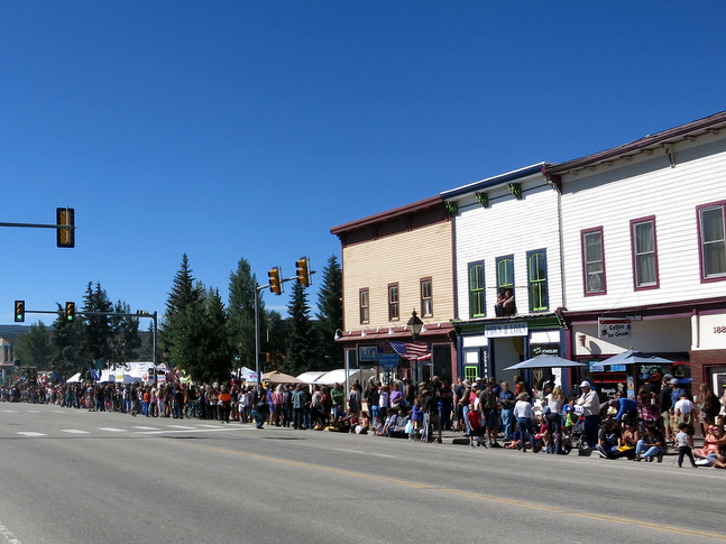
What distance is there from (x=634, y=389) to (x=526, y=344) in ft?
19.0

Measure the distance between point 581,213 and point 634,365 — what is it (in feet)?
18.0

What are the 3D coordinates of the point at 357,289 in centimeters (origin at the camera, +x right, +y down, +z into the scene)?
(-27, 85, 4235)

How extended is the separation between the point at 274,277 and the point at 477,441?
1316cm

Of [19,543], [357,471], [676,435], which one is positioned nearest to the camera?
[19,543]

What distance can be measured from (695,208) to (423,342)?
14.5 meters

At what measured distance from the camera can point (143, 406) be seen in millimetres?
49156

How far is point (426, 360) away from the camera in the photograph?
37920 millimetres

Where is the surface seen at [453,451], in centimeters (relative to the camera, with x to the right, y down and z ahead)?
(233, 460, 2293)

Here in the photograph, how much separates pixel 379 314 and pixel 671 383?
19209 mm

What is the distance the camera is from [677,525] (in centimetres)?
1038

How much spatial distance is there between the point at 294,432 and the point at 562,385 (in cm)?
942

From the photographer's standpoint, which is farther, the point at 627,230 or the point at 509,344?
the point at 509,344

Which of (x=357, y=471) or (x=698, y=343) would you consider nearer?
(x=357, y=471)

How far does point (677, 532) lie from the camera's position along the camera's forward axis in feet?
32.4

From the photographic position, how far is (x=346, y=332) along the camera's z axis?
43.2 m

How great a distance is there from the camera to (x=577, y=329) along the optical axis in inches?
1192

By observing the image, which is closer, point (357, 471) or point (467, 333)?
point (357, 471)

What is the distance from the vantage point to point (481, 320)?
3433cm

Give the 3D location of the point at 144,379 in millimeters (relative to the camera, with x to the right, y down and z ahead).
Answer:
(-15639, 7700, 63463)

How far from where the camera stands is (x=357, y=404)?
106 ft

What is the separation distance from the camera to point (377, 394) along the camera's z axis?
3181 cm

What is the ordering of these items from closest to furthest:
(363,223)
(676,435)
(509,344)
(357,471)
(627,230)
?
(357,471), (676,435), (627,230), (509,344), (363,223)
